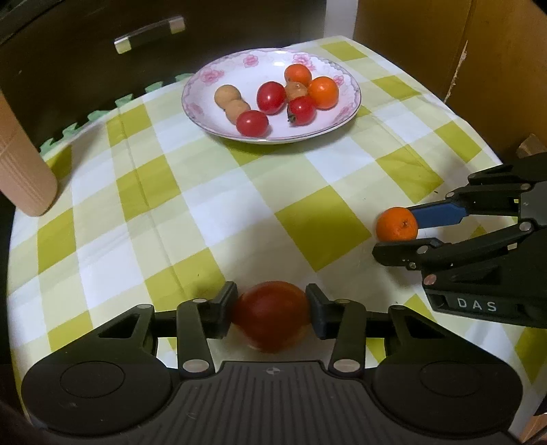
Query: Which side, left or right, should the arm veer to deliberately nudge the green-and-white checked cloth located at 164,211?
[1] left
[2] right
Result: [1]
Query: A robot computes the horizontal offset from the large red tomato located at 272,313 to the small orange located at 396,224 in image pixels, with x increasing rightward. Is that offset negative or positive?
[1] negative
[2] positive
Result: [2]
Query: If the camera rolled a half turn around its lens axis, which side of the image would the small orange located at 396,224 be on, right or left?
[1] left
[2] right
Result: [1]
